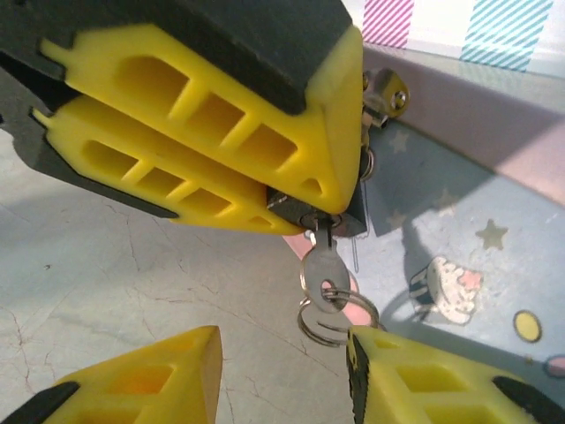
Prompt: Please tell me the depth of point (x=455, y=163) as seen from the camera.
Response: ~89 millimetres

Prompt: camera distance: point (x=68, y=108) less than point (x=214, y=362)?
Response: yes

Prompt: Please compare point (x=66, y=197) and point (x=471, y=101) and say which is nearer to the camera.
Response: point (x=471, y=101)

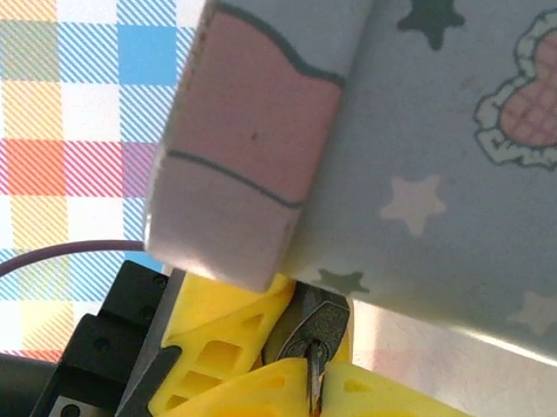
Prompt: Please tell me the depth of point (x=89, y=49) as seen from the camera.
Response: ~712 millimetres

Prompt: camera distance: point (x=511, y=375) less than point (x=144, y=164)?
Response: yes

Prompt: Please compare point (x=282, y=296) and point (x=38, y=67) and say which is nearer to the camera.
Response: point (x=282, y=296)

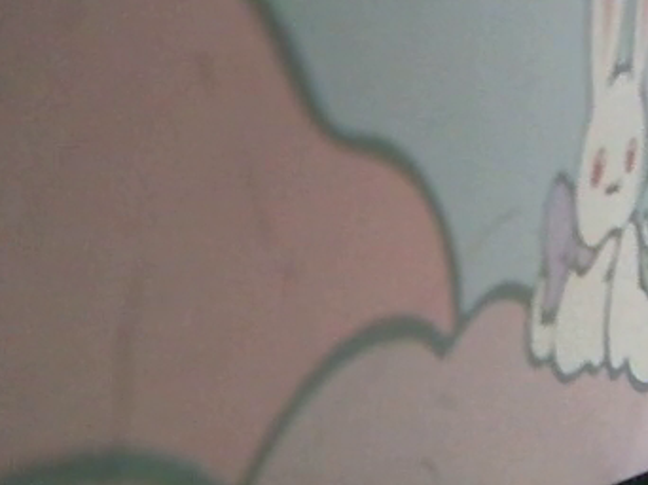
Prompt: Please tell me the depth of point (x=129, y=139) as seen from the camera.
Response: ~44 millimetres

